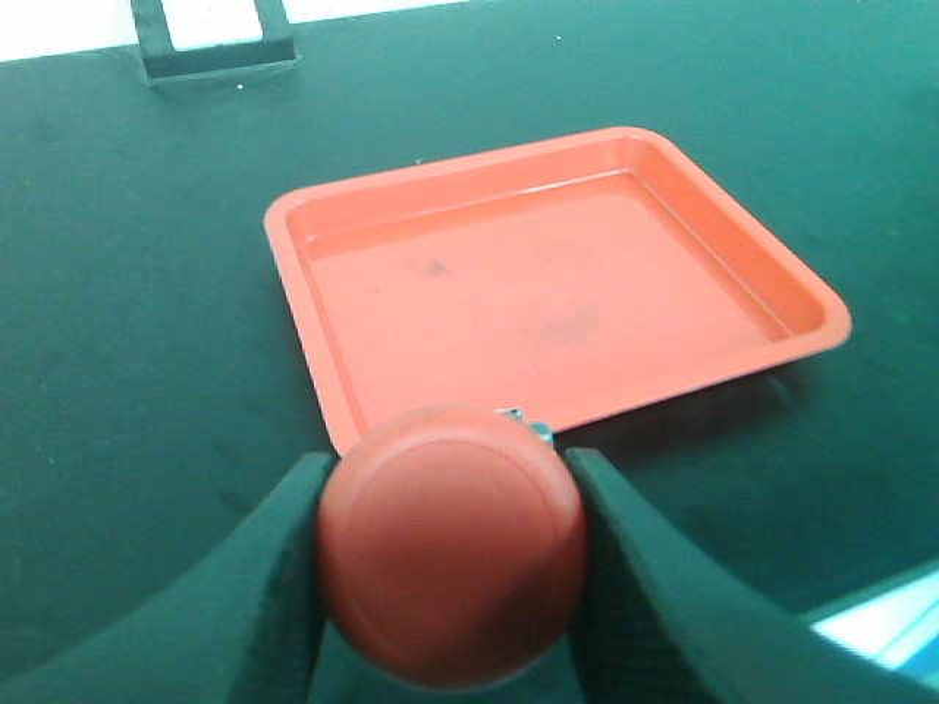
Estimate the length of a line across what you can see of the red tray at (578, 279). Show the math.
Real size ~ 33.1 cm
Edge pixels: (299, 335), (779, 240)
Apparent size = sqrt((779 - 299)**2 + (335 - 240)**2) = 489 px
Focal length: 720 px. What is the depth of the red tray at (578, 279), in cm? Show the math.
Distance from the camera = focal length * real size / apparent size = 720 * 33.1 / 489 = 48.7 cm
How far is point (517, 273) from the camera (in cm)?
52.4
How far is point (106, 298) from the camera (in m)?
0.51
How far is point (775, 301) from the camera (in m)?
0.50
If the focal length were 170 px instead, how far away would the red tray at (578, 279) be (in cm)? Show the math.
Distance from the camera = focal length * real size / apparent size = 170 * 33.1 / 489 = 11.5 cm
